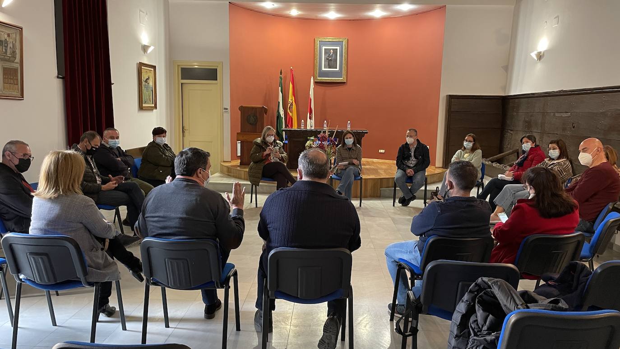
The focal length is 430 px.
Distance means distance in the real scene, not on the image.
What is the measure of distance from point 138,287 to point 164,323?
0.72 m

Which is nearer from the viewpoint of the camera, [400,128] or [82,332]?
[82,332]

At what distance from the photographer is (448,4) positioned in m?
8.19

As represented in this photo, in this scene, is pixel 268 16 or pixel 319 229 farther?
pixel 268 16

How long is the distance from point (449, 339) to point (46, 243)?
2012mm

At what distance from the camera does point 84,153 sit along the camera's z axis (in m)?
4.40

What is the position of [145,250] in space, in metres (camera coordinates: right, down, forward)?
(-0.88, 0.41, 2.28)

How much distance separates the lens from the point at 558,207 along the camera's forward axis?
2.60 meters

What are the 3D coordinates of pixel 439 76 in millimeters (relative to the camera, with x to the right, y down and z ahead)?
(2626, -1980, 8656)

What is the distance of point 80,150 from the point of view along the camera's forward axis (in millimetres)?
4398

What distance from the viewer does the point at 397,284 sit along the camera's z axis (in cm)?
279

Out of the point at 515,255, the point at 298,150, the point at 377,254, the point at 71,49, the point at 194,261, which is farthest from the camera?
the point at 298,150

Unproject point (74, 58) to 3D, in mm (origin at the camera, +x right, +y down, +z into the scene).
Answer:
(-2883, -1418, 5211)

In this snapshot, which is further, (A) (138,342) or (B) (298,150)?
(B) (298,150)

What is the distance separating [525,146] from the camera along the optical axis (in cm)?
565

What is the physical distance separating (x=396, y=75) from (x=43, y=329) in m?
8.25

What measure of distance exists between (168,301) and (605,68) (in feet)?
18.4

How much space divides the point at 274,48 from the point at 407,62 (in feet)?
9.54

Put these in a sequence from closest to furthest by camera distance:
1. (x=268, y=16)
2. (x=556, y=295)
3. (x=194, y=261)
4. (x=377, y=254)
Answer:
(x=556, y=295)
(x=194, y=261)
(x=377, y=254)
(x=268, y=16)

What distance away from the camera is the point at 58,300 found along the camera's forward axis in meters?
3.07

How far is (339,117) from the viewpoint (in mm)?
9766

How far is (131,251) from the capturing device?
166 inches

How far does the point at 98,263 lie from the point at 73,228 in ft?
0.82
